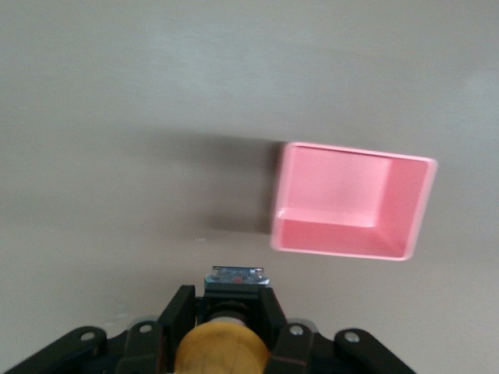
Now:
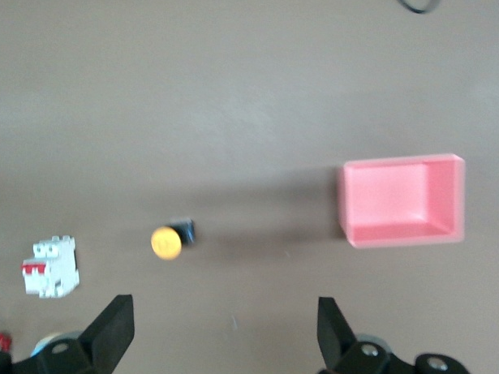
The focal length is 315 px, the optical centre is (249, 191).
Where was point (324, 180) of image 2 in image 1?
[261, 156]
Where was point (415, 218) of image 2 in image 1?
[362, 225]
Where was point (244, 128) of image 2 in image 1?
[166, 64]
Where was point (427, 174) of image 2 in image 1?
[389, 173]
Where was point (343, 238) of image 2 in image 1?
[268, 233]
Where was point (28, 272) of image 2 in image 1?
out of view
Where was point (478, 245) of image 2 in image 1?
[424, 266]
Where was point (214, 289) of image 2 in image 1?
[100, 266]
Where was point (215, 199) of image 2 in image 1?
[114, 153]
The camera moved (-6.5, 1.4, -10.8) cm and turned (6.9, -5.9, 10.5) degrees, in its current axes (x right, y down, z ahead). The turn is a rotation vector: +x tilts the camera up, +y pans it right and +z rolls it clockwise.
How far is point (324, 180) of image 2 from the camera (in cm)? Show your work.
Match in image 1: (261, 156)
Lens distortion: small
Without the rotation = (261, 156) rotated by (-6.9, 5.9, -10.5) degrees = (290, 189)
Disparity in x = 290 - 324 = -34 px
Pixels from centre = 290 - 249 = 41 px
Depth = (focal length × move right - pixels from centre × move ahead) / disparity = (315 × (-6.5) - 41 × (-10.8)) / (-34) = (-2047.5 - (-442.8)) / (-34) = -1604.7 / (-34) = 47.2 cm
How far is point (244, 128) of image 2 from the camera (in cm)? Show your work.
Match in image 1: (166, 64)
Lens distortion: small
Without the rotation = (166, 64) rotated by (-6.9, 5.9, -10.5) degrees = (185, 122)
Disparity in x = 185 - 244 = -59 px
Pixels from centre = 185 - 249 = -64 px
Depth = (focal length × move right - pixels from centre × move ahead) / disparity = (315 × (-6.5) - (-64) × (-10.8)) / (-59) = (-2047.5 - 691.2) / (-59) = -2738.7 / (-59) = 46.4 cm
